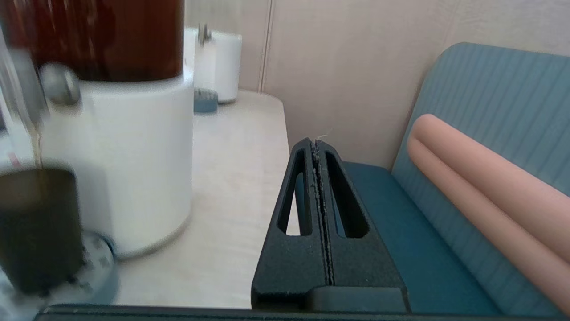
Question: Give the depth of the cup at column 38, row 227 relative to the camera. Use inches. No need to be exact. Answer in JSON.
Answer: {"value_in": 10}

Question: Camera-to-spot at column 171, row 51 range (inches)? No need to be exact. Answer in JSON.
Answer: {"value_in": 13}

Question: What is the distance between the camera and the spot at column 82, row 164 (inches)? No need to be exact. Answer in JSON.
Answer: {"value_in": 12}

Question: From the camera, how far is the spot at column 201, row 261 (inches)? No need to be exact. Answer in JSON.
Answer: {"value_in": 16}

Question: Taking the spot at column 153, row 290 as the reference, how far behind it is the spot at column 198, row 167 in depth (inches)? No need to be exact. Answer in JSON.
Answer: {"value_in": 11}

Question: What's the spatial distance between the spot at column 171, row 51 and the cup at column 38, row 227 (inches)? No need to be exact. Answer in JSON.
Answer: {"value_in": 9}

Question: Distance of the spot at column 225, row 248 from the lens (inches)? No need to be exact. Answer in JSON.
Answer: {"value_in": 17}

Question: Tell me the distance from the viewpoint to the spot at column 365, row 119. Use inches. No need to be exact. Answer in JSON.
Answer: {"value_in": 53}

